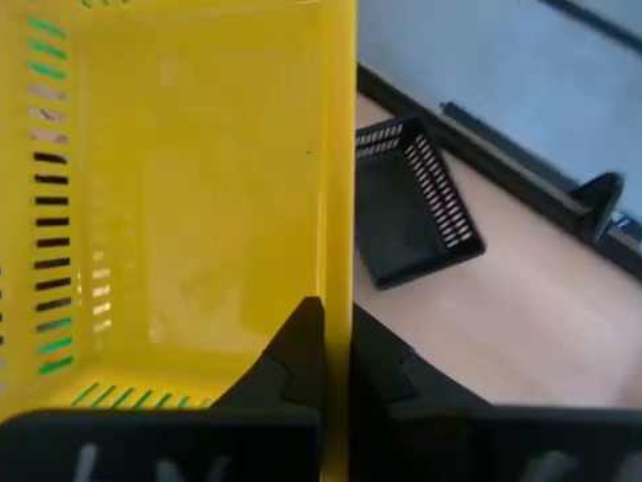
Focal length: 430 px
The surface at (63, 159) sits 18.0 centimeters from the camera.
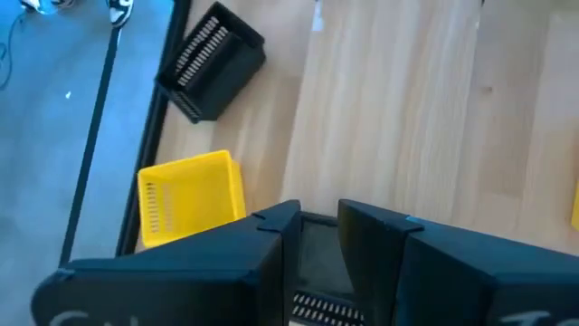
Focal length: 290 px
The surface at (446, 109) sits 35.9 centimeters from the camera.
